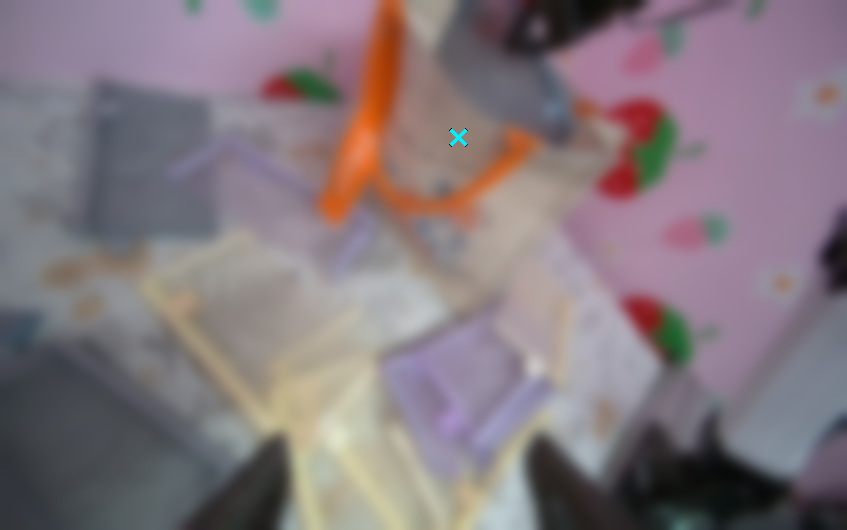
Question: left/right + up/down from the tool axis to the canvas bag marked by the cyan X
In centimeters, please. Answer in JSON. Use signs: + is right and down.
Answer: {"right_cm": 4.2, "down_cm": -7.0}

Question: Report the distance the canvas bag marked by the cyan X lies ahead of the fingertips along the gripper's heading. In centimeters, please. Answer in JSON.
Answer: {"value_cm": 24.1}

